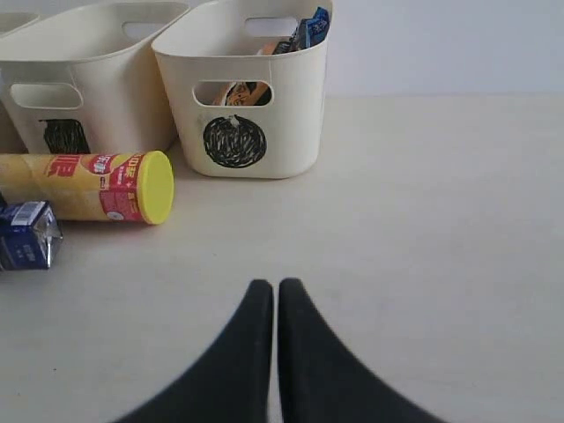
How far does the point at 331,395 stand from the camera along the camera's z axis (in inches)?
2.60

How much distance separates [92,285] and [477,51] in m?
0.564

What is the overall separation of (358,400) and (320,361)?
1.3cm

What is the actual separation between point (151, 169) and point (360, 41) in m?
0.368

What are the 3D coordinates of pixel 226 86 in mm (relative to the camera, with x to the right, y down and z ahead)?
(-59, -114, 469)

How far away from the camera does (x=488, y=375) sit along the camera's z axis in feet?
0.930

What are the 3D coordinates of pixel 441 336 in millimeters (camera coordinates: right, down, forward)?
(114, 101, 310)

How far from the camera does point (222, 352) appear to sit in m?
0.079

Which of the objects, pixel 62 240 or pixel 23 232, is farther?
pixel 62 240

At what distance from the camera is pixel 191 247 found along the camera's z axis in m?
0.404

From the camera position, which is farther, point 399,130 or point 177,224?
point 399,130

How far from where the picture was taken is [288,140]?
1.488ft

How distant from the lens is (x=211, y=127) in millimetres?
451

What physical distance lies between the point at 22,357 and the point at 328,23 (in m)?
0.475

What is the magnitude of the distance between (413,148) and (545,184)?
14.1cm

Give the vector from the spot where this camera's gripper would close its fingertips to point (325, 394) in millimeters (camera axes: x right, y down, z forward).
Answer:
(7, -2, -54)

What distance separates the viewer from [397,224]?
0.412 m

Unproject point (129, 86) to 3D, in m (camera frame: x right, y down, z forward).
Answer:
(-0.157, -0.110, 0.454)

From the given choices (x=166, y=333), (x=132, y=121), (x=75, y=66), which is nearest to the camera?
(x=166, y=333)

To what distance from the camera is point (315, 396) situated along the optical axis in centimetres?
6.5

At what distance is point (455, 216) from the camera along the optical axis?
1.365 feet

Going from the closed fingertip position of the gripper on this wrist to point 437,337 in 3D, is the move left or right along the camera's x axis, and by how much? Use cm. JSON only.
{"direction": "right", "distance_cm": 11.2}

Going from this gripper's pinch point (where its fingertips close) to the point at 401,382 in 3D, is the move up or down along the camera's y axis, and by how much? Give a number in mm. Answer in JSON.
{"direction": "down", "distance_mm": 91}

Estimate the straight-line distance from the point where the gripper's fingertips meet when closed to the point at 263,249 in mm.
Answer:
275

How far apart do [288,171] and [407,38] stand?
28.6 cm

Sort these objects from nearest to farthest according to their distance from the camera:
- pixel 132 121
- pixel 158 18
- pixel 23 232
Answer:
pixel 23 232 → pixel 132 121 → pixel 158 18
